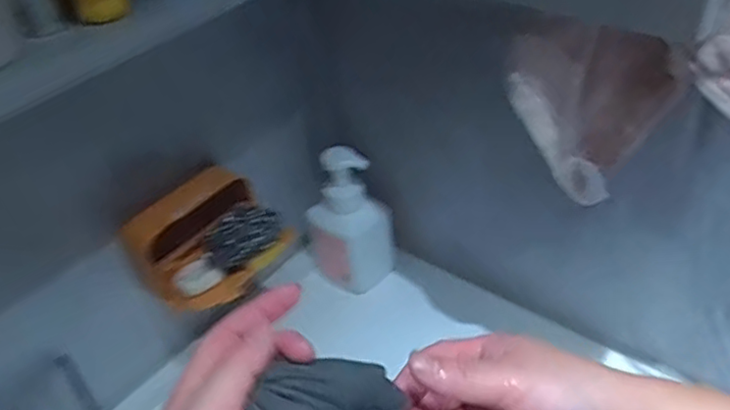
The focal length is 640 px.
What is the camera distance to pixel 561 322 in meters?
0.695

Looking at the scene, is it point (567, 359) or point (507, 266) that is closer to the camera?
point (567, 359)

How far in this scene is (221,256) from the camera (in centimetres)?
59.3

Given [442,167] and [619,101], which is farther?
[442,167]

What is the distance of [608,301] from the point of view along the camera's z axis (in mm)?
636

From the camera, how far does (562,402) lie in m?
0.298

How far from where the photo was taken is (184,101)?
63.1cm

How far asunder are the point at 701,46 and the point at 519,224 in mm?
312

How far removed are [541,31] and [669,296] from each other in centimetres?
29.4

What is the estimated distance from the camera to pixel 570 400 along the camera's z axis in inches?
11.72

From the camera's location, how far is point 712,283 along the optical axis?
53.7 cm

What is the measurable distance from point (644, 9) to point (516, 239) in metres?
0.338

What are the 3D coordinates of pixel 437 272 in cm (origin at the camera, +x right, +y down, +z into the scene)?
(8.6, 8.0, 76.4)

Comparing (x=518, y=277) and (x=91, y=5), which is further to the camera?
(x=518, y=277)

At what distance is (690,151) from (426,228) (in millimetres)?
332

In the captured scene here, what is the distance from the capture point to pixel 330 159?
26.97 inches

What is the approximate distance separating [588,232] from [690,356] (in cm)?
15.5

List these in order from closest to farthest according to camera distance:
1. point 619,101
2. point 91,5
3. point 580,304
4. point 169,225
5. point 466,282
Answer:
point 91,5, point 619,101, point 169,225, point 580,304, point 466,282

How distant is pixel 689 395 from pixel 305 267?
0.532 meters

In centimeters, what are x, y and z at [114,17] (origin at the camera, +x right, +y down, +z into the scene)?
(-17.1, -12.9, 43.7)

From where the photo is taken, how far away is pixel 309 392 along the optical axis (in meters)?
0.283

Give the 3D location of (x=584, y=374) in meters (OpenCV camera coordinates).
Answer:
(0.106, 0.082, 0.308)

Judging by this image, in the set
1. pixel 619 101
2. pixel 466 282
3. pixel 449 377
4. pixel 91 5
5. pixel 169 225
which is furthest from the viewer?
pixel 466 282
